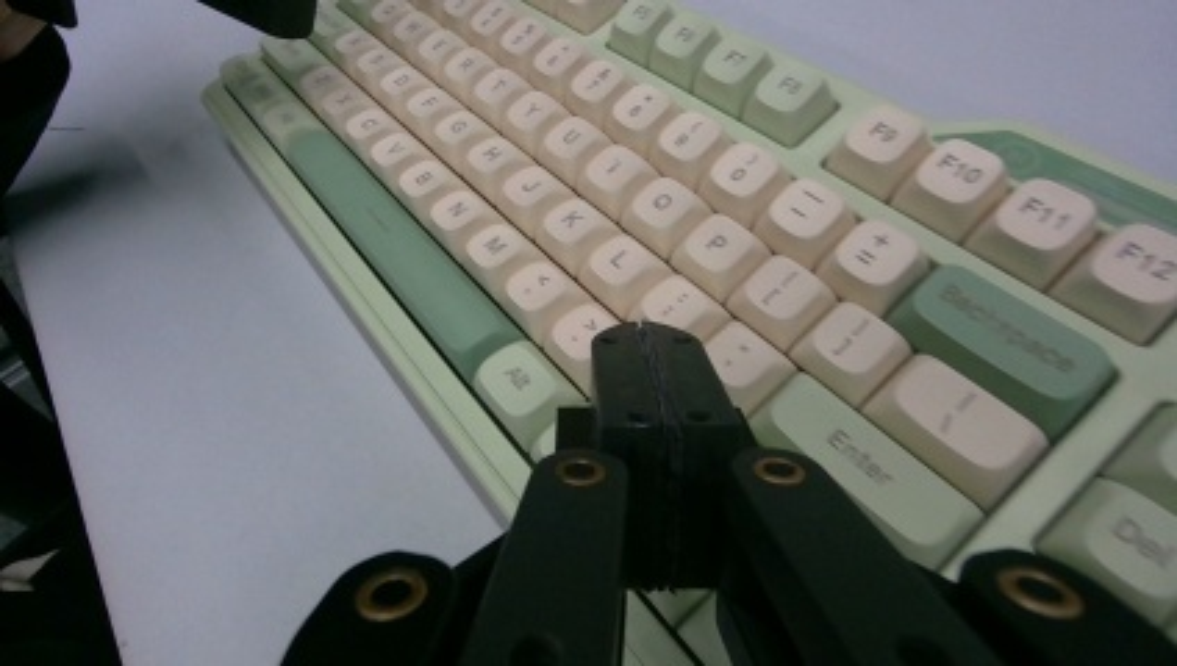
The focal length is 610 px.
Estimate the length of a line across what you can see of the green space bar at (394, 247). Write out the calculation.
Real size ≈ 1.7 cm
Endpoints: (373, 267), (418, 226)
Apparent size = √((418 − 373)² + (267 − 226)²) = 61 px
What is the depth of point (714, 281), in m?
0.140
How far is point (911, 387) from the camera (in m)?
0.115
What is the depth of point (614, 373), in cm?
8.3
